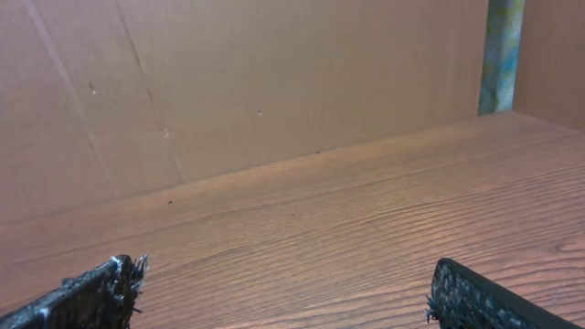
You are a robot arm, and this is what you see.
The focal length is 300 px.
Between point column 517, row 220 and point column 101, row 58, the one that comes first in depth is point column 517, row 220.
The camera's distance to point column 141, row 17 comes out to 51.7 centimetres.
Point column 456, row 177 has a depth from the camera of 46.2 centimetres.
Between point column 380, row 255 and point column 208, row 90, the one lying at greater depth is point column 208, row 90.
